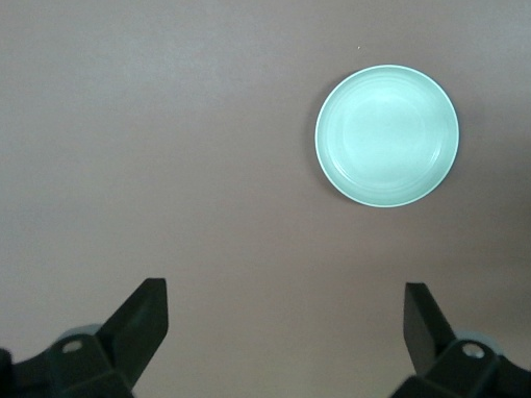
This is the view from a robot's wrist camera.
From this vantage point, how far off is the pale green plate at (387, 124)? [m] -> ~0.538 metres
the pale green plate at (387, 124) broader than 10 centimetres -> yes
